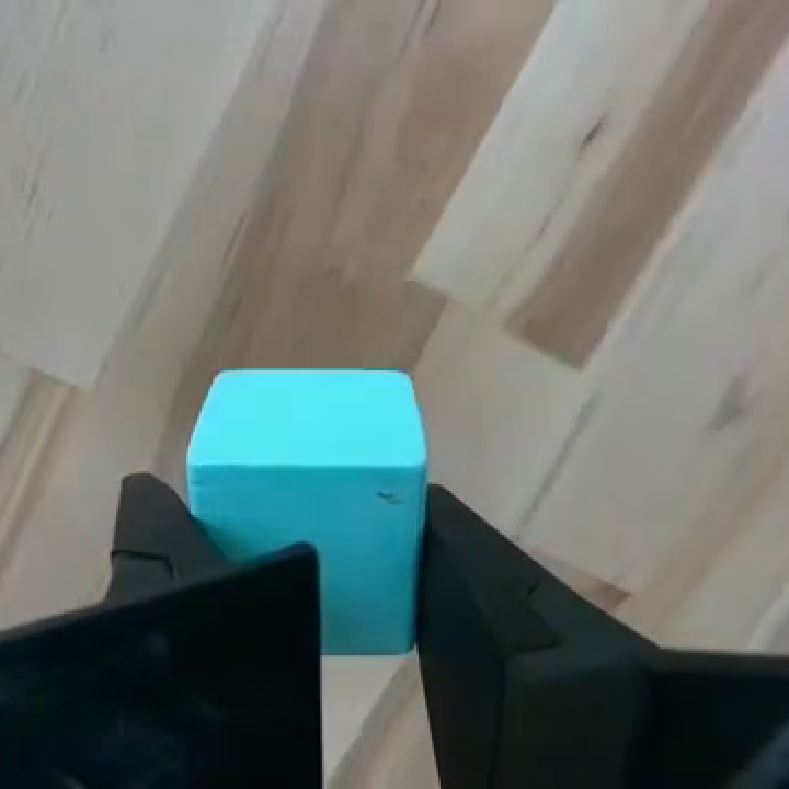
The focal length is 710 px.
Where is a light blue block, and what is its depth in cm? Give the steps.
Location: (305, 459)
Endpoints: (191, 511), (424, 511)
Size in pixels = 424 − 191 = 233 px
Actual size ≈ 2.9 cm
Distance from the camera = focal length × actual size / size in pixels = 710 × 2.9 / 233 = 8.8 cm
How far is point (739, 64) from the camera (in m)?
0.133
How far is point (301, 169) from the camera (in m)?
0.127
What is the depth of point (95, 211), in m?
0.123
